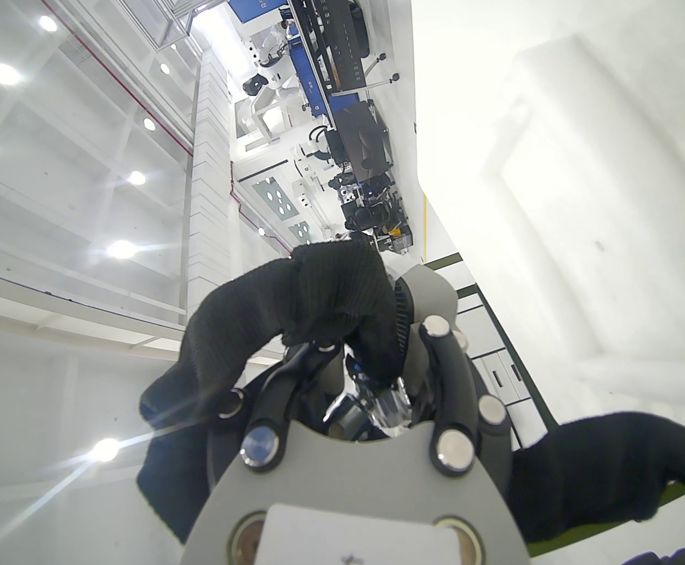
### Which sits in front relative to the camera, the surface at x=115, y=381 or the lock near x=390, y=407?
the lock near x=390, y=407

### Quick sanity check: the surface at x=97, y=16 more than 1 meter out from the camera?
yep

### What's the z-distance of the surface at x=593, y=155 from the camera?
0.15 meters

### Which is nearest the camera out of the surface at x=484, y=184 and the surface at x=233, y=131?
the surface at x=484, y=184

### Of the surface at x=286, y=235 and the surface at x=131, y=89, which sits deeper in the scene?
the surface at x=286, y=235

